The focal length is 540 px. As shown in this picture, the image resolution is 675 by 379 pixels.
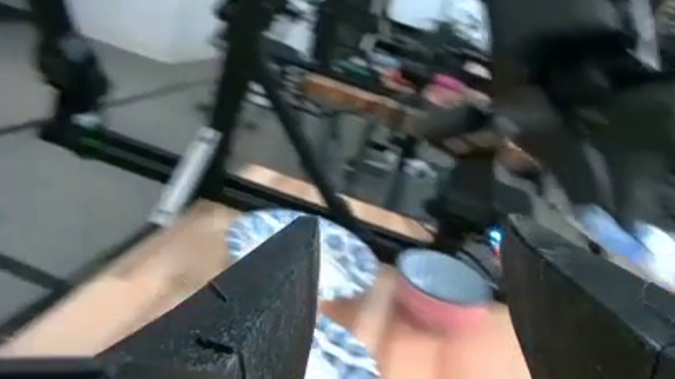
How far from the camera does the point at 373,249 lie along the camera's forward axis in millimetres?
876

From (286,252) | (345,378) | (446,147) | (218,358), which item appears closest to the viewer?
(218,358)

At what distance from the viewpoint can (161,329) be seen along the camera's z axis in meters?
0.065

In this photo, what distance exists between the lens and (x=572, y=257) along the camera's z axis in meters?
0.085

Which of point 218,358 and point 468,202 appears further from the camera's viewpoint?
point 468,202

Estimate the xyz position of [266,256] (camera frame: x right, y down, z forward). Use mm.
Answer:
(-11, 10, 87)

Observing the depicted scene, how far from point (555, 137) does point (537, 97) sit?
21mm

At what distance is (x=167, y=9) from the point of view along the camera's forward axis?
4268 mm

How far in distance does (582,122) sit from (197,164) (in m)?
0.669

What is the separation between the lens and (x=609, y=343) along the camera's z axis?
6.9 cm

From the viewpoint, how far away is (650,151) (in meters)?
0.241

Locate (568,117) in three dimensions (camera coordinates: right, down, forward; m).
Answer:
(0.109, -0.034, 0.248)

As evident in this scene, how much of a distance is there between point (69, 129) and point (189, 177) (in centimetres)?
22.2

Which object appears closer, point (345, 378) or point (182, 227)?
point (345, 378)

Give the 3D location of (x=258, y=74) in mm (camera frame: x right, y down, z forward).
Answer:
(-114, -169, 800)

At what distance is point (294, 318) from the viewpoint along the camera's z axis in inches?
3.30

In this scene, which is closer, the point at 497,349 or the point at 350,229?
the point at 497,349

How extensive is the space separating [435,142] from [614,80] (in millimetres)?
99

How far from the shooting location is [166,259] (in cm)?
72.4

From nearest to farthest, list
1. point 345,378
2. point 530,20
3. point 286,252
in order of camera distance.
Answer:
point 286,252 < point 530,20 < point 345,378

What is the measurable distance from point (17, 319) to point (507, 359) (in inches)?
21.69

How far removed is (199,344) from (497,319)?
78.6 cm

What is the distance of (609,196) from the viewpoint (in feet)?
0.807
